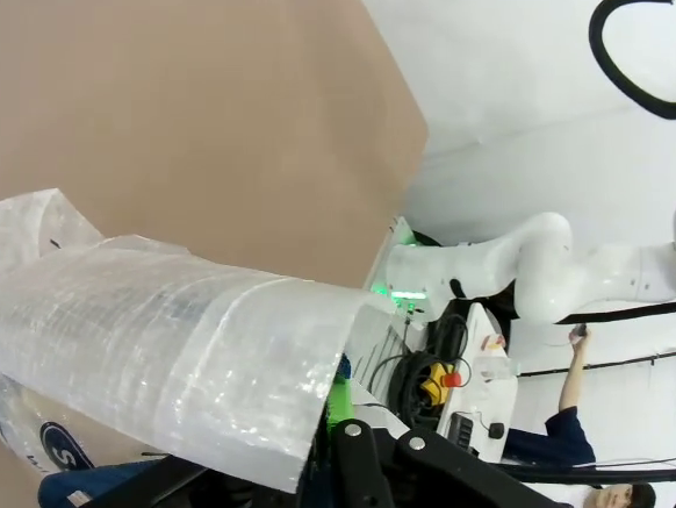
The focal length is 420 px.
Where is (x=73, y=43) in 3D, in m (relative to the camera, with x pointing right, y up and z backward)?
(-0.243, 0.196, -0.302)

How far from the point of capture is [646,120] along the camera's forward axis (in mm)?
777

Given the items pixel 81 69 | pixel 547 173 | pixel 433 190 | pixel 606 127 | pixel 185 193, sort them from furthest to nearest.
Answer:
pixel 433 190 > pixel 547 173 > pixel 606 127 > pixel 185 193 > pixel 81 69

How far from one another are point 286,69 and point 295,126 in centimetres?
8.3

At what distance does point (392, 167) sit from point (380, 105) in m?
0.113

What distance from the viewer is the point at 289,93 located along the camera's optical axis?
526 millimetres

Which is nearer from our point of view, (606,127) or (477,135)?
(606,127)

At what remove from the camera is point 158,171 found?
37.8 centimetres

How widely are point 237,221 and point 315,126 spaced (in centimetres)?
19.3

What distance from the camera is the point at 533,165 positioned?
1.028 meters

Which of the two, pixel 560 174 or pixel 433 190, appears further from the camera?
pixel 433 190

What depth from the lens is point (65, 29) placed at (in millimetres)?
294

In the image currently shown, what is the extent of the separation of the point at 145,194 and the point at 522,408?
219.1 cm

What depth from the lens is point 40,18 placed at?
0.888ft

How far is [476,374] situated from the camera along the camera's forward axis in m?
1.125

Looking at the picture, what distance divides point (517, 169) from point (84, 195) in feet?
3.438

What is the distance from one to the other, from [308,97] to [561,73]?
64.1cm

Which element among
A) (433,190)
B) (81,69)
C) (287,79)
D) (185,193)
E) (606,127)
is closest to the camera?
(81,69)

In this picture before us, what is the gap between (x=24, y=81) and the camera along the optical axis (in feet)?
0.878

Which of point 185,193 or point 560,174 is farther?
point 560,174

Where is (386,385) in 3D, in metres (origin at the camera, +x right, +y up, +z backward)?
(0.108, -0.291, -0.901)

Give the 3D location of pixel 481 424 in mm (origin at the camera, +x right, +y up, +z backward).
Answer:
(409, -482, -1083)

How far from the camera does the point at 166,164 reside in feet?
1.266
